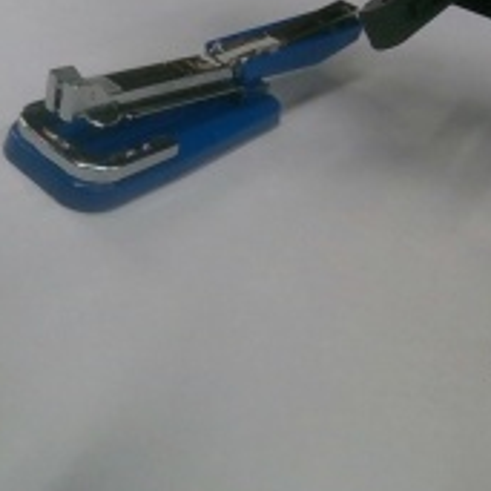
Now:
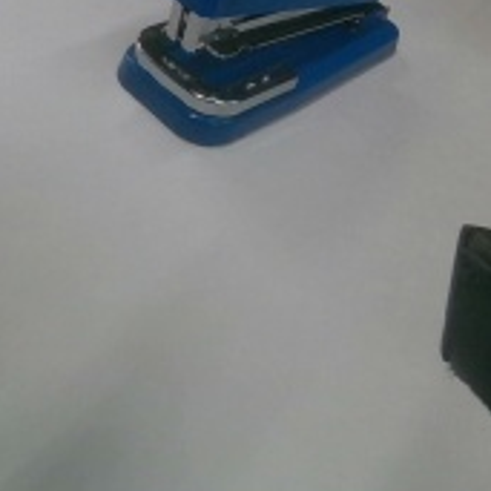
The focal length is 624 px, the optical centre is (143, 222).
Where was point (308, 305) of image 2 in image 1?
[188, 361]
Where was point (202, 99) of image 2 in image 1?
[83, 167]
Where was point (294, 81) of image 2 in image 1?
[175, 148]
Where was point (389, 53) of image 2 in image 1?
[271, 124]
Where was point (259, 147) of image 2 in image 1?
[144, 212]
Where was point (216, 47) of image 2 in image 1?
[95, 116]
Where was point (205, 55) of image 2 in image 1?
[84, 125]
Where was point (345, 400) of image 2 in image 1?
[224, 454]
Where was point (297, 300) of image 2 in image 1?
[176, 356]
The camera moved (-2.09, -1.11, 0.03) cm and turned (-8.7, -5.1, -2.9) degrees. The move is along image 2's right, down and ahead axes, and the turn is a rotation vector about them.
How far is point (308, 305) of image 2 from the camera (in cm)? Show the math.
Match in image 1: (188, 361)
Lens distortion: small
With the camera's turn undone = (188, 361) rotated by (8.7, 5.1, 2.9) degrees = (238, 268)
Shift in x = 238 - 308 = -70 px
Pixels from centre = 238 - 143 = 95 px
Depth = (focal length * move right - pixels from centre * move ahead) / shift = (624 * (-2.09) - 95 * 0.03) / (-70) = (-1304.16 - 2.85) / (-70) = -1307.01 / (-70) = 18.7 cm
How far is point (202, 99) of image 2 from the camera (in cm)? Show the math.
Match in image 1: (83, 167)
Lens distortion: small
With the camera's turn undone = (83, 167) rotated by (8.7, 5.1, 2.9) degrees = (143, 68)
Shift in x = 143 - 202 = -59 px
Pixels from centre = 143 - 143 = 0 px
Depth = (focal length * move right - pixels from centre * move ahead) / shift = (624 * (-2.09) - 0 * 0.03) / (-59) = (-1304.16 - 0) / (-59) = -1304.16 / (-59) = 22.1 cm
